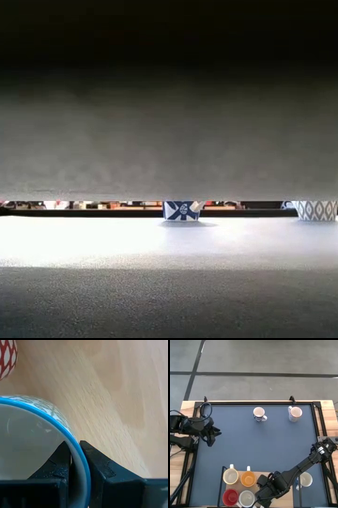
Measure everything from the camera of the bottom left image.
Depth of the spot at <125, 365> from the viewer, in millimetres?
167 mm
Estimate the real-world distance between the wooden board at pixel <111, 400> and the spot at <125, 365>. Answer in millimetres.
39 mm
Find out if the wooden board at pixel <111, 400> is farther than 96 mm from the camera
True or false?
true
